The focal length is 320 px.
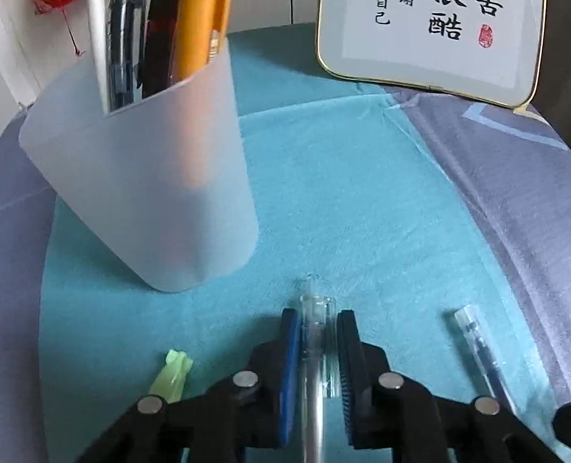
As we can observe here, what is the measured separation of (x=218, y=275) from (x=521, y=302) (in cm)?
14.7

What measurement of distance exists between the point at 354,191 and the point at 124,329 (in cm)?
13.4

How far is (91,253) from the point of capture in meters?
0.15

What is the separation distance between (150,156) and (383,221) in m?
0.11

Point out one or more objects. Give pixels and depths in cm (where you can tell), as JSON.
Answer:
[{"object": "clear pen", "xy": [315, 417]}, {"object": "cup", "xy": [142, 173], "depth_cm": 7.7}]

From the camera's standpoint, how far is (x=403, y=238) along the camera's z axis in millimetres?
144

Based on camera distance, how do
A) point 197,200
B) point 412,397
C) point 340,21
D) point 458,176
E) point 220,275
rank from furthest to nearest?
point 340,21 > point 458,176 > point 220,275 > point 197,200 > point 412,397

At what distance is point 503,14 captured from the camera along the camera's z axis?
0.16 metres

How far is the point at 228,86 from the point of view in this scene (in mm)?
83

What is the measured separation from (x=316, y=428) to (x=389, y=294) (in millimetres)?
65

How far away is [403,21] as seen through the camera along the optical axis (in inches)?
7.28

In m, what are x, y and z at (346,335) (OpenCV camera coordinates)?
(0.020, 0.034, 0.098)

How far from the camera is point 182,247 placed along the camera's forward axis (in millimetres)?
112

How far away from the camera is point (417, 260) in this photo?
0.14 meters

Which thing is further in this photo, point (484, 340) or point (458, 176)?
point (458, 176)

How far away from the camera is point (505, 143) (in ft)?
0.59

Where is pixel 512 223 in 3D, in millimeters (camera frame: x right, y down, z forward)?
(128, -6, 144)

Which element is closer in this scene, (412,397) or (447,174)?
(412,397)
